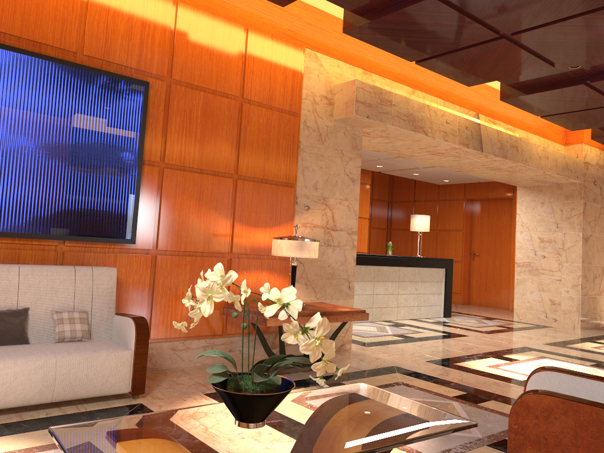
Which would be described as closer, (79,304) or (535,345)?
(79,304)

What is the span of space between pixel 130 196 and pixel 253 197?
52.5 inches

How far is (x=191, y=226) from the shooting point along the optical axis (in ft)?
16.3

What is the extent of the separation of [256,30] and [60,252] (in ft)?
9.72

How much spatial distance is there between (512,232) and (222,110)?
9246 mm

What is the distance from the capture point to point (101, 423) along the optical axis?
1.95m

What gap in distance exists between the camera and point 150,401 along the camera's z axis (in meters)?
3.82

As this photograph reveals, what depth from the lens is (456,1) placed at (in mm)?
4298

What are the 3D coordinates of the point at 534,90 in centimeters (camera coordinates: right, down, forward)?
(291, -144, 653)

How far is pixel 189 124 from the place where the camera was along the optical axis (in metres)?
4.99

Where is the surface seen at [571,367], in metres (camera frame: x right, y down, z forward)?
(3.12, 1.87, 6.04)

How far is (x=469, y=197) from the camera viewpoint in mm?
13217

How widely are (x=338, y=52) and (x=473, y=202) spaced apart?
27.7 feet

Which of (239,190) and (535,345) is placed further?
(535,345)

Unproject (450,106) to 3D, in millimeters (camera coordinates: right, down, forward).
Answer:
(2214, -1479, 7800)

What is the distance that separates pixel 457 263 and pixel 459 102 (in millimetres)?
6364

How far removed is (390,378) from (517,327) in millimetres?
5434

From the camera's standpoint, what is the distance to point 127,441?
179 cm

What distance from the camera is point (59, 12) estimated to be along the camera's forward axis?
4262mm

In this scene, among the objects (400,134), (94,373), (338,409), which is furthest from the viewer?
(400,134)

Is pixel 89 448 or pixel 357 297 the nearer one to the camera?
pixel 89 448

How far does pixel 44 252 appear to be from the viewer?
4.15m

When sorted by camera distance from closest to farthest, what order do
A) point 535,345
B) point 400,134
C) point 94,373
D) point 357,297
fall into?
point 94,373 < point 400,134 < point 535,345 < point 357,297
